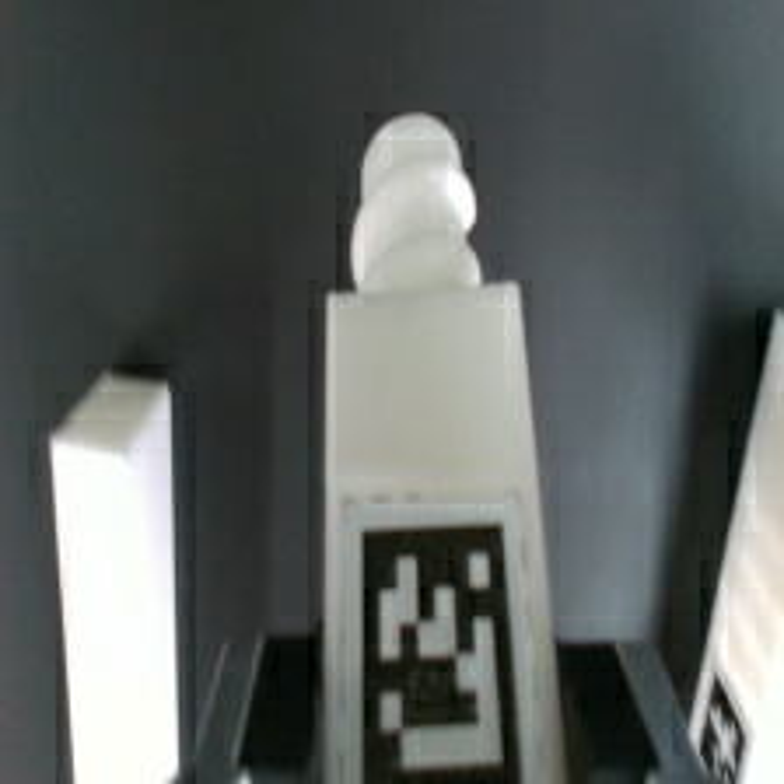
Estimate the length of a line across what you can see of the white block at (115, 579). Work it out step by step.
Actual size ≈ 3.4 cm
Opposite edges: (61, 581), (173, 578)
Size in the image = √((173 − 61)² + (581 − 578)²) = 112 px
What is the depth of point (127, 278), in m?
0.171
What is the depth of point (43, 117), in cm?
16.2
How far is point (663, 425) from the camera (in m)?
0.176
